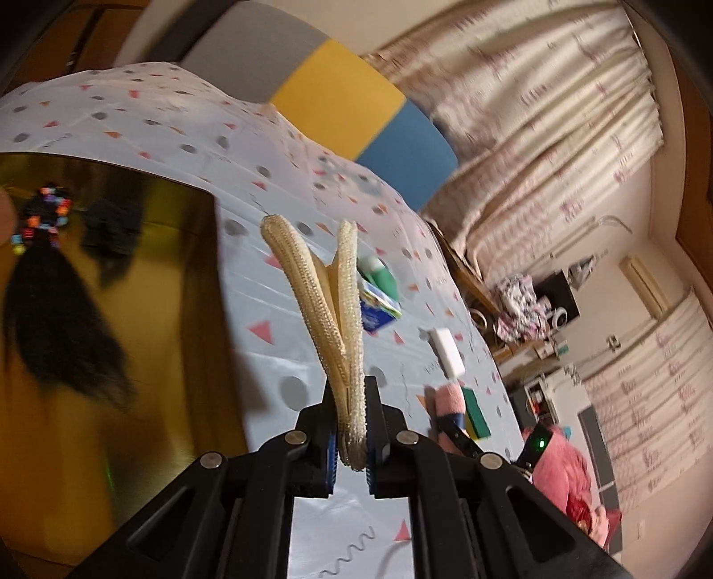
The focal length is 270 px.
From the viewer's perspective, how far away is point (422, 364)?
42.4 centimetres

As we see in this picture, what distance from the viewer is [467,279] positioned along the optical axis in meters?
1.103

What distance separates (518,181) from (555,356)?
224.0 centimetres

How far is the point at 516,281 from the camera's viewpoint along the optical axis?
176.0 cm

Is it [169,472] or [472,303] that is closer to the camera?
[169,472]

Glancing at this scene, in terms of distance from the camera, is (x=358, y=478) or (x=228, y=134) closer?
(x=358, y=478)

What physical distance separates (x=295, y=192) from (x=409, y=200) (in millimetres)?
698

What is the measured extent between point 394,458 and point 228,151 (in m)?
0.504

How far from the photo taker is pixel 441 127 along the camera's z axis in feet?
3.031

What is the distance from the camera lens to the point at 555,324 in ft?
6.621

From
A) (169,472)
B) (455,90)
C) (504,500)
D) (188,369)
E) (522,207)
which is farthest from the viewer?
(522,207)

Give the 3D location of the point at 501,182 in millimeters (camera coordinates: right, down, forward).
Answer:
(700, -593, 1027)

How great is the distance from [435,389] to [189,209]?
16.18 inches

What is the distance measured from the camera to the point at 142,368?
0.139 metres

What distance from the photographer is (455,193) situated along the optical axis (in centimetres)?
117.9

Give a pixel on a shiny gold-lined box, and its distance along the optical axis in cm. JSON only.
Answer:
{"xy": [147, 356], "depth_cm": 14.5}

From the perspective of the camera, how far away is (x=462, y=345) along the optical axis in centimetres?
59.9

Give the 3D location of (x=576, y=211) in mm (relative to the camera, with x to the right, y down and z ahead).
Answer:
(1496, -659, 1260)
